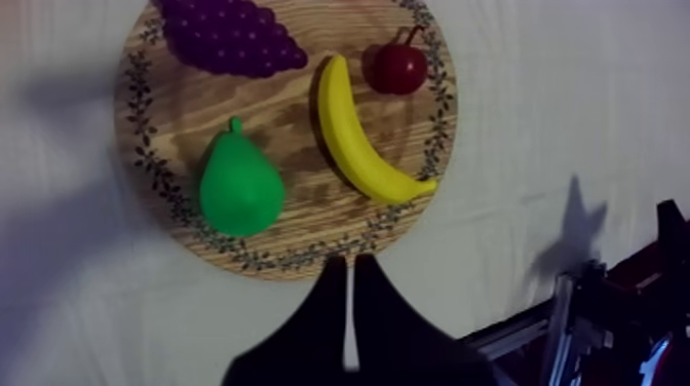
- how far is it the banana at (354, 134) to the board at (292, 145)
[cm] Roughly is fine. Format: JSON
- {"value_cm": 6}
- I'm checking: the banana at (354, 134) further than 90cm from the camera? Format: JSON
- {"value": false}
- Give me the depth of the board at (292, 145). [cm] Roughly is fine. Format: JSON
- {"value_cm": 38}
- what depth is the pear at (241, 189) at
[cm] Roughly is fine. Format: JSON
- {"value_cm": 31}
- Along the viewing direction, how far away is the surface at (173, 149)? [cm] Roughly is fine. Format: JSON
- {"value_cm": 33}
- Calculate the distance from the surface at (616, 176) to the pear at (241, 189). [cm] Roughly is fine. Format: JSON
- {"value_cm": 61}
